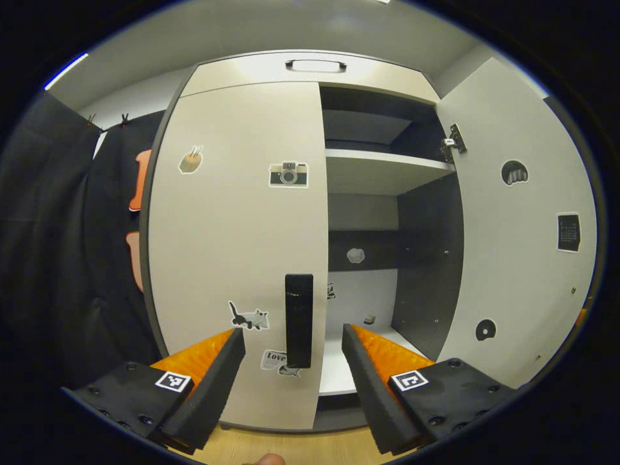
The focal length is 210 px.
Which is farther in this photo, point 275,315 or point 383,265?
point 383,265

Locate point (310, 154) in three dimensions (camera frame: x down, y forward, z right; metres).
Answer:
(-0.115, 0.250, 0.002)

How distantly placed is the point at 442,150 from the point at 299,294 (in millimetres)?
385

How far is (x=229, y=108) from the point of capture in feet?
0.82

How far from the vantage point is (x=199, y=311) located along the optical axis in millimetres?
233

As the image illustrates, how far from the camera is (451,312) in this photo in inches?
11.46

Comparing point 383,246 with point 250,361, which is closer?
point 250,361

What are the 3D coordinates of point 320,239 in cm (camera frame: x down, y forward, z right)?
(1.0, 24.2, 1.3)

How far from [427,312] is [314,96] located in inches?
20.74

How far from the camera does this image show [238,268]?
0.24 meters

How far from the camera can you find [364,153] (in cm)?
29.7

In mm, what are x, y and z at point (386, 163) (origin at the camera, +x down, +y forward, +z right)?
(-129, 308, 128)

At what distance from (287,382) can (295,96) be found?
19.83 inches

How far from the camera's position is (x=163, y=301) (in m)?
0.23

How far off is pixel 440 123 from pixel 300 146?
0.977 ft

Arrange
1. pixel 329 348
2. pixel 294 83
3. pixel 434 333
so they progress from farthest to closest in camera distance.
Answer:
1. pixel 329 348
2. pixel 434 333
3. pixel 294 83

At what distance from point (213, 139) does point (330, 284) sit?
0.49 meters

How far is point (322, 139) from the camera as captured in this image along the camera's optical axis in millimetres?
252

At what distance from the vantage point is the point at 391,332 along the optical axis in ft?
1.67

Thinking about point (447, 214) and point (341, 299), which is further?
point (341, 299)

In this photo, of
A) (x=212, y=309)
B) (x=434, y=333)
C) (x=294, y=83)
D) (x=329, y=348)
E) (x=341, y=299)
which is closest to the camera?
(x=212, y=309)

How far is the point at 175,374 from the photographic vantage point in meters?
0.06

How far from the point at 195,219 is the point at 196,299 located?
124 millimetres
